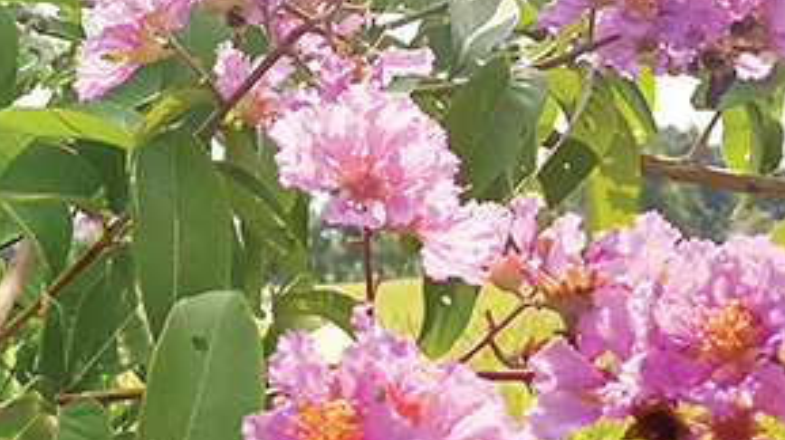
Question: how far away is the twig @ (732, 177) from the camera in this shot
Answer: 76.0 cm

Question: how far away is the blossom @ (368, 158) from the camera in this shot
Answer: 49.8 cm

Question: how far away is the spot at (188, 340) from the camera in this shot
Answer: 44.0 cm

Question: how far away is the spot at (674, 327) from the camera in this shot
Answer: 43.7 cm

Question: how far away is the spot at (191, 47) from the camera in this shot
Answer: 63.3 cm

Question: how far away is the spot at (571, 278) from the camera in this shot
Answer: 48.6 cm

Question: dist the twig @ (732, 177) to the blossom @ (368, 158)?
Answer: 34.1 cm

